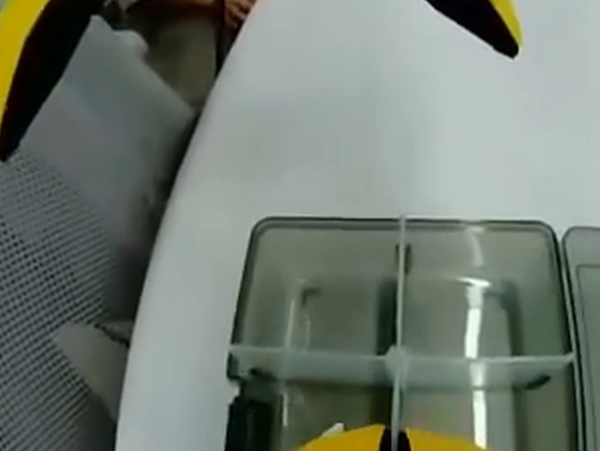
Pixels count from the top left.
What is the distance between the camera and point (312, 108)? 0.258 m
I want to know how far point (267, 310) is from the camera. 0.170 m
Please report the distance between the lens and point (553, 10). 0.278 m
